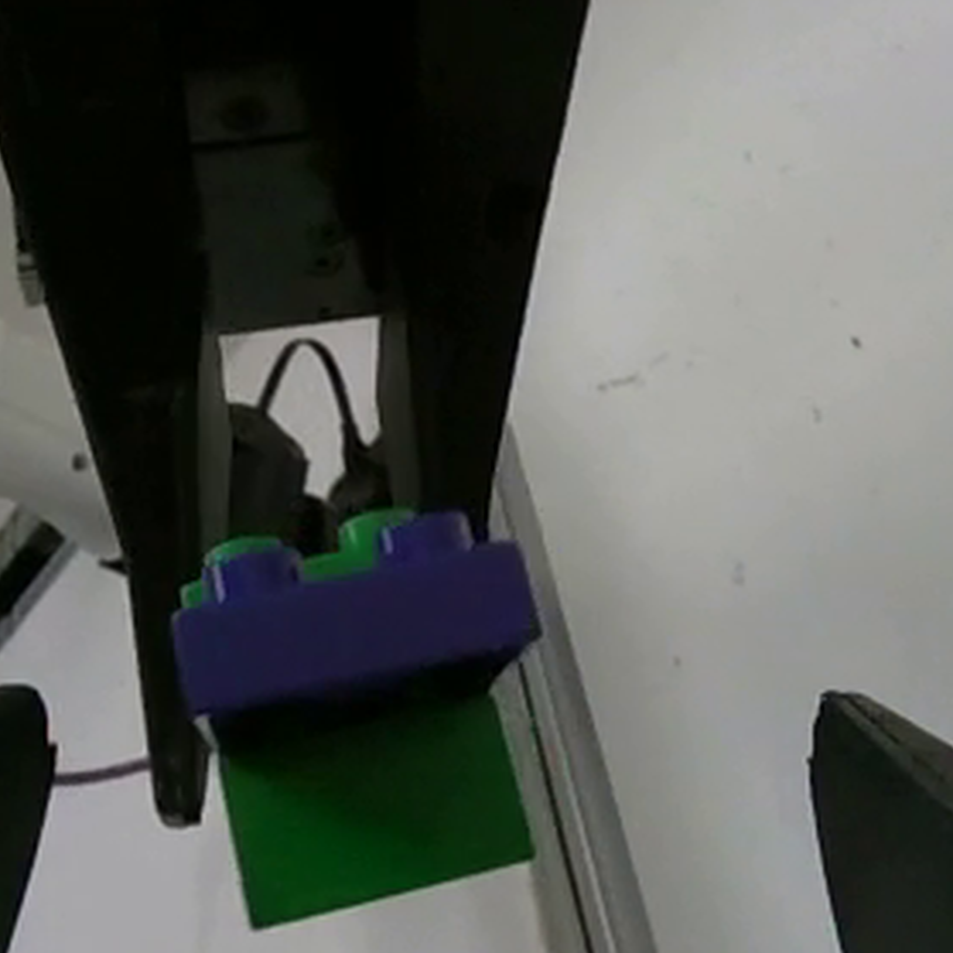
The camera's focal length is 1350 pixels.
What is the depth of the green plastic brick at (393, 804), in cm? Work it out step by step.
Actual size ≈ 3.0 cm
Opposite edges: (235, 845), (513, 774)
Apparent size = √((513 - 235)² + (845 - 774)²) = 287 px
Depth = focal length × actual size / apparent size = 1350 × 3.0 / 287 = 14.1 cm
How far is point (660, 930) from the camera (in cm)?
46.4
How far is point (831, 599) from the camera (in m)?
0.45
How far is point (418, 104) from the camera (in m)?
0.16
